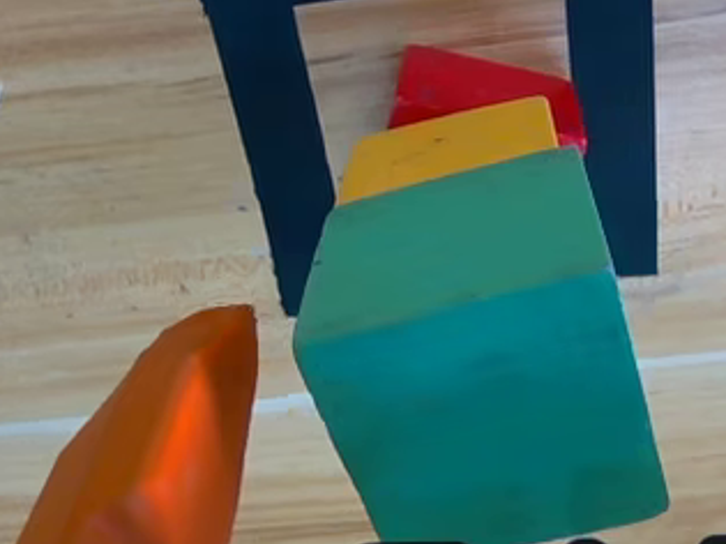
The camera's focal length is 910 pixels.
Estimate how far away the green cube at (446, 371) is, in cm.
11.2
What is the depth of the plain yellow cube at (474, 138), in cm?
16.3
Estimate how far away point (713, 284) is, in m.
0.246
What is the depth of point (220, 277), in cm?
24.4
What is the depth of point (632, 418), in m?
0.117
